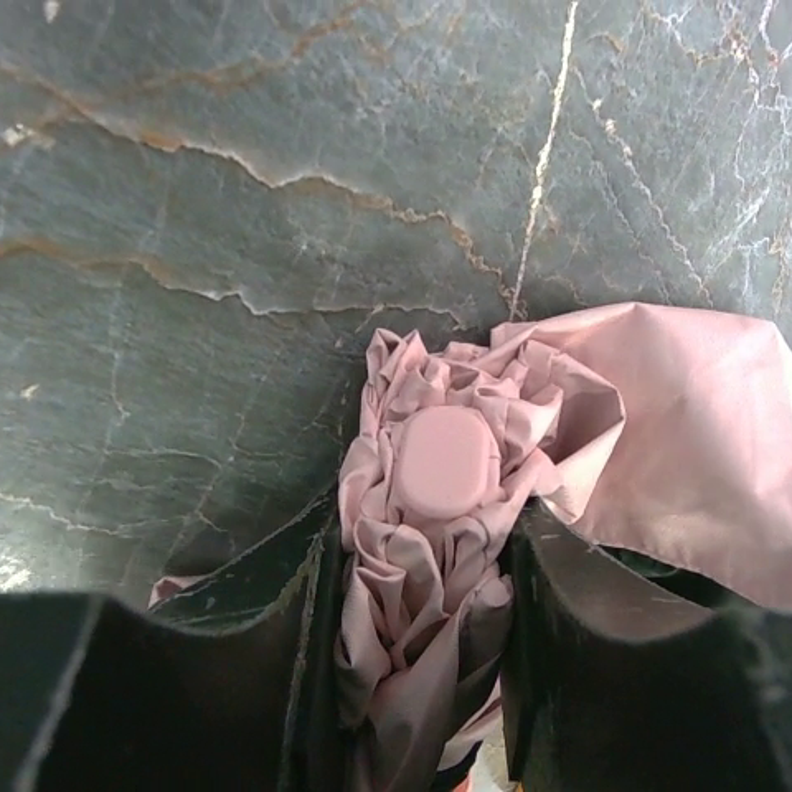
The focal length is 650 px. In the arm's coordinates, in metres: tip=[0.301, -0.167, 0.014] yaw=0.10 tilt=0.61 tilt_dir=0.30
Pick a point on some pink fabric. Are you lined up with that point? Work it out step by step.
Pink fabric: pixel (731, 479)
Going straight down, the gripper lands at: (401, 453)
Gap right in the image ≈ 0.039 m
Gap up in the image ≈ 0.020 m (as if seen from straight overhead; perspective puts the point's pixel below the landing spot)
Image right, in the arm's axes = (cos(yaw), sin(yaw)) = (cos(0.10), sin(0.10)) = (0.995, 0.100)
Image up, in the arm's axes = (-sin(yaw), cos(yaw)) = (-0.100, 0.995)
Move = gap right · image right + gap up · image up = 0.039 · (0.995, 0.100) + 0.020 · (-0.100, 0.995) = (0.037, 0.024) m
Target = tip + move = (0.301, -0.167) + (0.037, 0.024) = (0.338, -0.143) m
Distance to move = √(0.037² + 0.024²) = 0.044 m
Lined up (within 0.02 m)? 0.044 ≥ 0.02, so no
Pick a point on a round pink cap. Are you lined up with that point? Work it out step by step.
Round pink cap: pixel (449, 452)
Going straight down, the gripper lands at: (401, 453)
Gap right in the image ≈ -0.008 m (as if seen from straight overhead; perspective puts the point's pixel right of the landing spot)
Gap up in the image ≈ 0.034 m
Image right, in the arm's axes = (cos(yaw), sin(yaw)) = (cos(0.10), sin(0.10)) = (0.995, 0.100)
Image up, in the arm's axes = (-sin(yaw), cos(yaw)) = (-0.100, 0.995)
Move = gap right · image right + gap up · image up = -0.008 · (0.995, 0.100) + 0.034 · (-0.100, 0.995) = (-0.011, 0.033) m
Target = tip + move = (0.301, -0.167) + (-0.011, 0.033) = (0.290, -0.134) m
Distance to move = √((-0.011)² + 0.033²) = 0.035 m
Lined up (within 0.02 m)? 0.035 ≥ 0.02, so no
